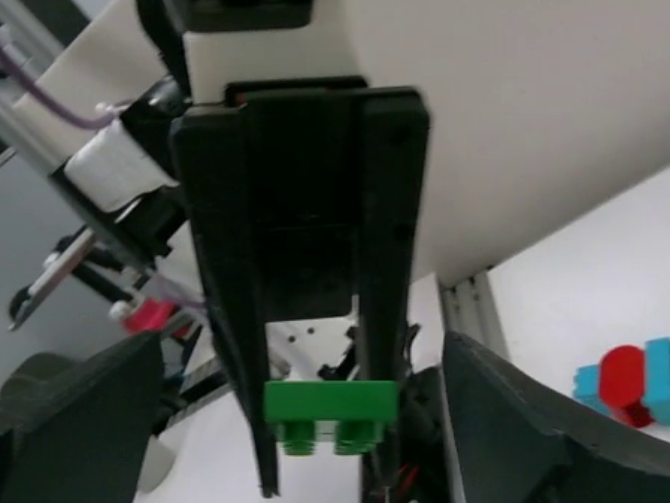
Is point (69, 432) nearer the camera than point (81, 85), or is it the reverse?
Point (69, 432), I think.

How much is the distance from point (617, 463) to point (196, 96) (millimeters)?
That's roughly 168 mm.

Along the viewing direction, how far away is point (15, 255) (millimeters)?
Point (15, 255) sits about 2508 mm away.

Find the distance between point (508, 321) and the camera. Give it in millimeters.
I'd estimate 676 mm.

